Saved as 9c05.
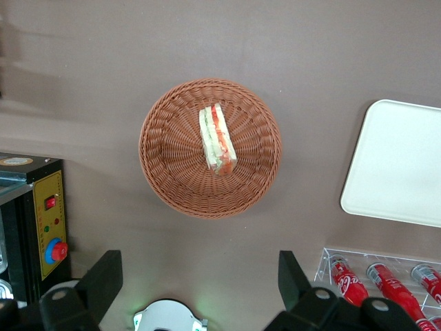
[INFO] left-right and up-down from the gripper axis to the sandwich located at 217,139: 0.2 inches right / 2.0 inches up
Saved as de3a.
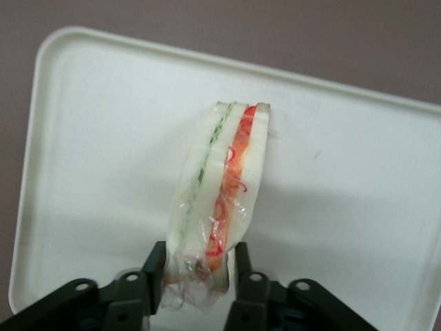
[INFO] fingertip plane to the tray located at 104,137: 3.2 inches
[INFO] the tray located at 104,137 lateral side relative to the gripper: Left
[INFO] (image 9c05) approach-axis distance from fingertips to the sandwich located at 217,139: 13.7 inches
